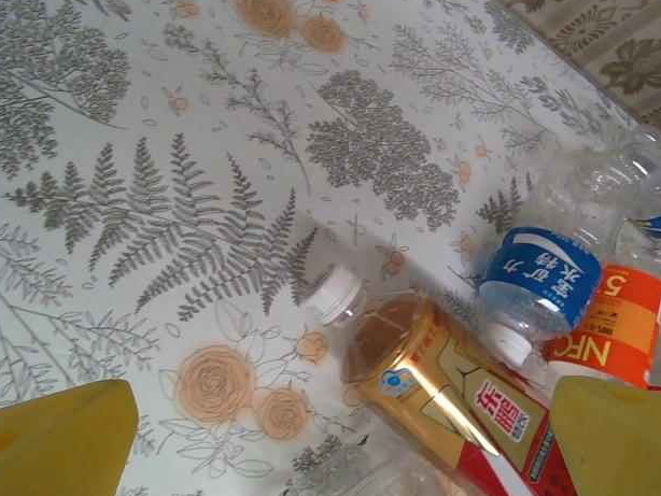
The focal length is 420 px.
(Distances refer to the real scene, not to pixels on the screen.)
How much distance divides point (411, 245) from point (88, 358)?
0.199 meters

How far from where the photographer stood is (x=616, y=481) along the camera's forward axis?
2.90 inches

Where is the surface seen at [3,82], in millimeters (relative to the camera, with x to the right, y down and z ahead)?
(-166, -84, 212)

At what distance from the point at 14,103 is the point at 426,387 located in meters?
0.249

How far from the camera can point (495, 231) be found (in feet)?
1.039

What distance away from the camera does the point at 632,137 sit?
0.410m

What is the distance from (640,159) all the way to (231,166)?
0.311 metres

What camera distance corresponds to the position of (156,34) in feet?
0.811

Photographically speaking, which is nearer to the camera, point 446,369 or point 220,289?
point 446,369

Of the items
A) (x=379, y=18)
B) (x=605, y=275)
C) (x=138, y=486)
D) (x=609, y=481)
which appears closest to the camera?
(x=609, y=481)

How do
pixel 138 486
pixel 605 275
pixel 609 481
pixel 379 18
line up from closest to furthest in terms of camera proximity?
pixel 609 481 < pixel 138 486 < pixel 605 275 < pixel 379 18

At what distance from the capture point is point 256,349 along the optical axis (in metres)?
0.233

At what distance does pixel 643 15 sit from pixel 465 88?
0.191m

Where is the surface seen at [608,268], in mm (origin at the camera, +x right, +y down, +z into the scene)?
(193, 14, 286)

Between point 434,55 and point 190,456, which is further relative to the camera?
point 434,55

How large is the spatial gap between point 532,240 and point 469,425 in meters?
0.128

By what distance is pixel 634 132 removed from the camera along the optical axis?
413mm

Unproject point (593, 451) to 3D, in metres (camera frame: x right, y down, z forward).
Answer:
(0.051, 0.039, 0.080)

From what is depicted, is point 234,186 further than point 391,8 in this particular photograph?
No

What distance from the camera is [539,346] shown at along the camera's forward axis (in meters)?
0.310

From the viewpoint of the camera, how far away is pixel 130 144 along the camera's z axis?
0.753 ft

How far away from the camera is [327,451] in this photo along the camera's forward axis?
0.236m

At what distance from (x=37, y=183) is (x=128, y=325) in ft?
0.276
